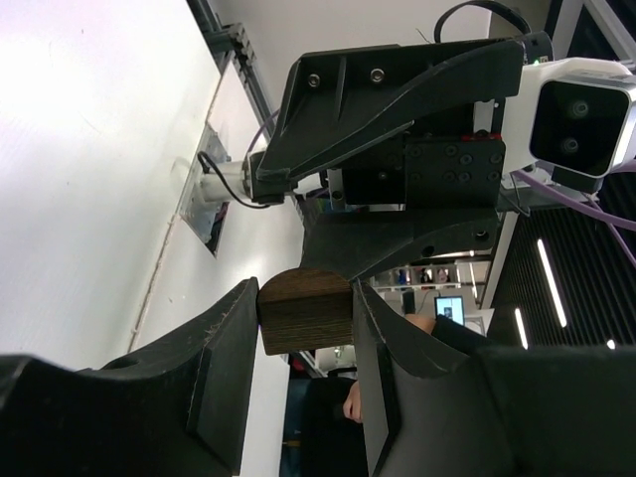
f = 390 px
Looking at point (x=585, y=25) and point (x=241, y=415), what sits nearer the lens is point (x=241, y=415).
Point (x=262, y=55) appears at a camera distance of nine hundred thirty-five millimetres.
Checking point (x=323, y=404) against point (x=378, y=366), the one with less depth is point (x=378, y=366).
Point (x=595, y=69) sits one hundred eighty-two millimetres from the camera.
The estimated depth of point (x=450, y=215) from the camera is two hundred fifteen millimetres.
